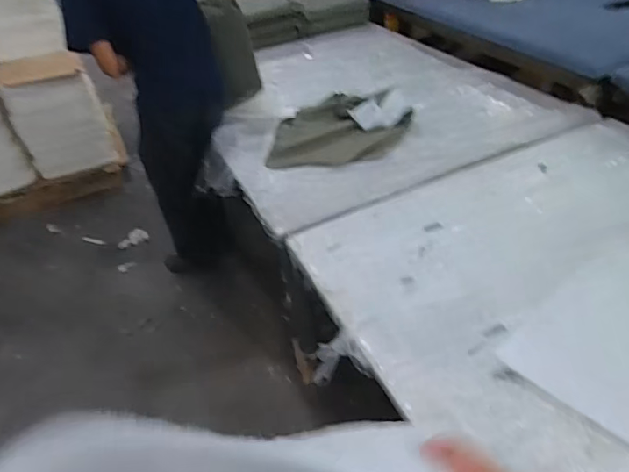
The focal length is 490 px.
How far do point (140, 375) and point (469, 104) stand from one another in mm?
1582

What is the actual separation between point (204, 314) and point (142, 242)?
59.5 centimetres

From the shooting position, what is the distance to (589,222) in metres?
1.261

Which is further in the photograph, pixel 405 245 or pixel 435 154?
pixel 435 154

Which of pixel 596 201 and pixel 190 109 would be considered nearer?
pixel 596 201

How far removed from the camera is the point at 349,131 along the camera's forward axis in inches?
67.93

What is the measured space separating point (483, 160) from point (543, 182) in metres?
0.194

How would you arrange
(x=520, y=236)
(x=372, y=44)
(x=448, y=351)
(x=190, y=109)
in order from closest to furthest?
(x=448, y=351)
(x=520, y=236)
(x=190, y=109)
(x=372, y=44)

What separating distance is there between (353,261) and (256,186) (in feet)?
1.534

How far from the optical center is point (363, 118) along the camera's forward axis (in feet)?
5.690

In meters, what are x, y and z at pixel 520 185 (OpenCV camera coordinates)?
(0.600, -0.147, 1.420)

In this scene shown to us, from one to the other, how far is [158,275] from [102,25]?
109.4 centimetres

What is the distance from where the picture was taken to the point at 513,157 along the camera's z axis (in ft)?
4.970

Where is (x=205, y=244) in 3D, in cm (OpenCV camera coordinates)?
(-47.3, 3.6, 212.2)

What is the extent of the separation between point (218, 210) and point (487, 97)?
3.902 ft

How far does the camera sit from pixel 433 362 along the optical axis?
990 millimetres

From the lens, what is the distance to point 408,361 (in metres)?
1.008

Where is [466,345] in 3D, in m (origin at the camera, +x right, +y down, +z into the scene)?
(0.313, 0.225, 1.005)

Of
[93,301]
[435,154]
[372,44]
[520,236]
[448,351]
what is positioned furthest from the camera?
[372,44]

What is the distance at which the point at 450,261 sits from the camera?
120.8cm

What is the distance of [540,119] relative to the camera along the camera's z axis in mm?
1697

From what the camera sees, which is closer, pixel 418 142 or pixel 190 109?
pixel 418 142

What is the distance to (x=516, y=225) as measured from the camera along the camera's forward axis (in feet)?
4.221
